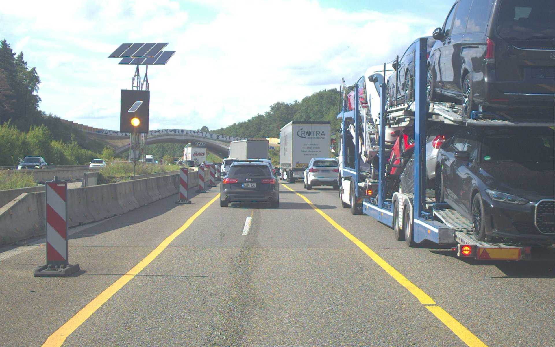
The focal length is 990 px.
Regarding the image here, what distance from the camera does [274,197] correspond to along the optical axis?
2994cm

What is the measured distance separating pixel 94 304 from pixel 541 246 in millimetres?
6690

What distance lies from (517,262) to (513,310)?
7.95 ft

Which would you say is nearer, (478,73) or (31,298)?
(31,298)

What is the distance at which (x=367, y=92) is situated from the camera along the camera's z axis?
25927 millimetres

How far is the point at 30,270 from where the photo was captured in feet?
43.6

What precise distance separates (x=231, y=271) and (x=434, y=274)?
2734 mm

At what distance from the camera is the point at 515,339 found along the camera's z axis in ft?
28.0

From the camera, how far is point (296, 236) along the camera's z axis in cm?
1941

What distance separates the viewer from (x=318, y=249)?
1682 cm

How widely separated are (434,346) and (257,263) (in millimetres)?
6504

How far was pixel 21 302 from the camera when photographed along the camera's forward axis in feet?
34.3

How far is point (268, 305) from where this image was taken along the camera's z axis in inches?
410

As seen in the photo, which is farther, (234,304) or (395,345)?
(234,304)

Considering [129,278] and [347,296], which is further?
[129,278]

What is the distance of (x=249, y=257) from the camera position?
15.3 metres

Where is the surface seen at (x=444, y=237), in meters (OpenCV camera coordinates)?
(2.52, 1.01, 14.80)

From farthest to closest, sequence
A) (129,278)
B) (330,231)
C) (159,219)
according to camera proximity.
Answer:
(159,219), (330,231), (129,278)

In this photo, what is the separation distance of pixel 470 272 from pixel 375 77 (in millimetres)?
14156

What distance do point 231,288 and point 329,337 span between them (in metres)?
3.21

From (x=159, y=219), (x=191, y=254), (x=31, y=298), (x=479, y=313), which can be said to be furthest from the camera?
(x=159, y=219)

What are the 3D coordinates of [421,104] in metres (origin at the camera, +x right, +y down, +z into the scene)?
(2.60, -1.16, 17.69)

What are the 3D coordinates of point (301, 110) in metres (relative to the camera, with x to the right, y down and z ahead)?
(1.67, -3.81, 64.29)
